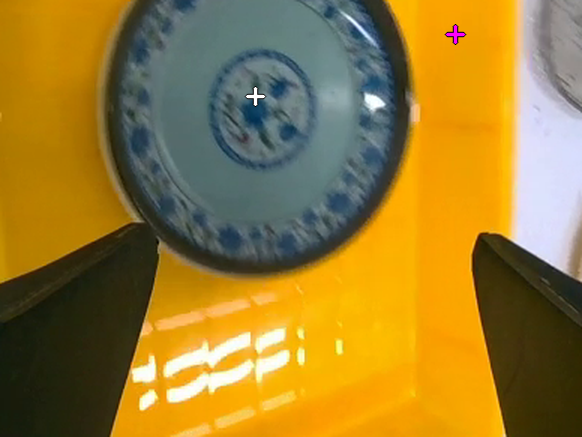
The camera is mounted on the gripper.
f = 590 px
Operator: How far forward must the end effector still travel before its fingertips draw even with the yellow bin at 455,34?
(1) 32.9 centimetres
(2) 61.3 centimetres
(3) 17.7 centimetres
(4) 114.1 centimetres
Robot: 3
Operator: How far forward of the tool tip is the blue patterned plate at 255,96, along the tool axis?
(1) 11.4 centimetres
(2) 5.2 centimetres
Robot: 1
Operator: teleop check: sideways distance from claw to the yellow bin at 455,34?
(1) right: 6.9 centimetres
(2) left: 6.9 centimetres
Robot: 1
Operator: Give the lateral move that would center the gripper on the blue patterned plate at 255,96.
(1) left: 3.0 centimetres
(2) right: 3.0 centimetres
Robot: 1
